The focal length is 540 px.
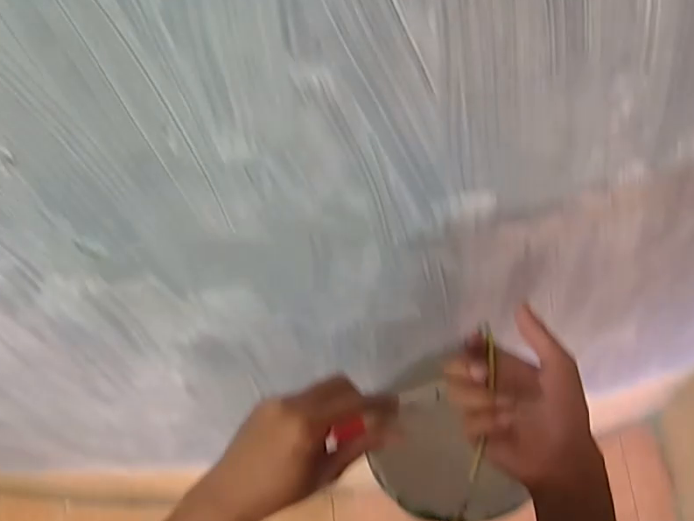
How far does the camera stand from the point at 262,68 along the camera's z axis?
0.337 m

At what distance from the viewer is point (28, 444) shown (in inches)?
39.33

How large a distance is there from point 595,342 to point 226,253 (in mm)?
650

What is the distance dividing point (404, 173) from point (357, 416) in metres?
0.202

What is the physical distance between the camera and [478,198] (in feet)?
1.592

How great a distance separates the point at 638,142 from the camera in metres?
0.458

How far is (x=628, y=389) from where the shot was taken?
1.122m

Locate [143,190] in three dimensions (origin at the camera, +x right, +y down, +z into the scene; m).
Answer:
(-0.164, -0.055, 0.412)

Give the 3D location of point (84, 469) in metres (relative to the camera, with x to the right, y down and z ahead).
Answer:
(-0.614, 0.538, 1.143)

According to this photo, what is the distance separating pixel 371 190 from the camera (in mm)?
455

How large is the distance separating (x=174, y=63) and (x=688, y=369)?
1.338 meters

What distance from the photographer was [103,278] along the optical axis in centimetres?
50.4

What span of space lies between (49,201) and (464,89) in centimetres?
34.9

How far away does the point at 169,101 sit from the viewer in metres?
0.343

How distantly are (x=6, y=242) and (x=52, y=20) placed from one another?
258 mm

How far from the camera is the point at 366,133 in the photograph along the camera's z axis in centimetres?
39.9

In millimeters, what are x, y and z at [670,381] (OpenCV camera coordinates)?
(820, 324, 1152)

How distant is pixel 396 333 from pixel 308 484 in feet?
1.168
